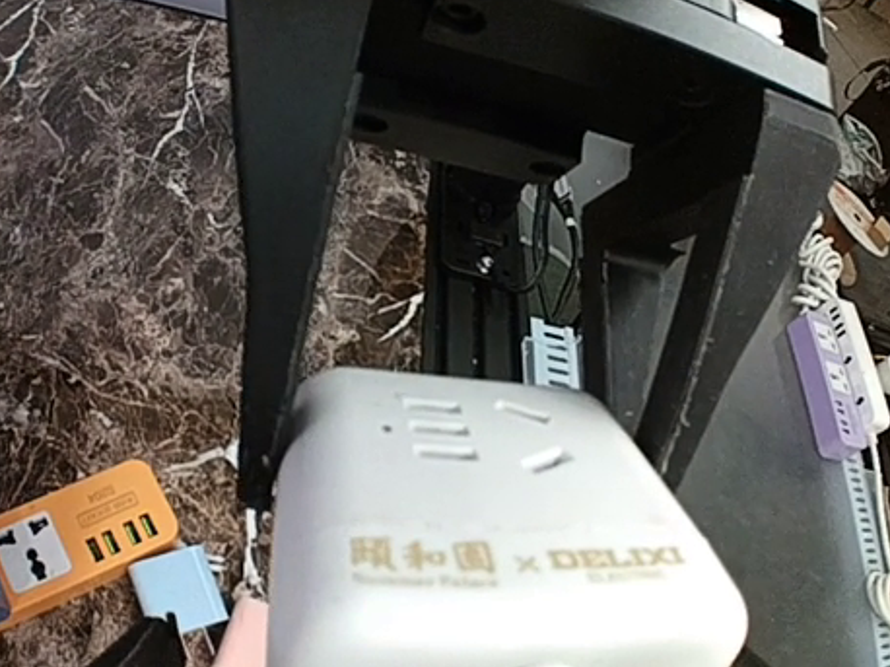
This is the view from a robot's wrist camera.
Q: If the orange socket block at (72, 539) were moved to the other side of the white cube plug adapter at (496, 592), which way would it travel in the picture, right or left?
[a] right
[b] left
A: [a]
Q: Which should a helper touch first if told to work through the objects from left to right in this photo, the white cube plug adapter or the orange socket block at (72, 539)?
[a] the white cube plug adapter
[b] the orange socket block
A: [b]
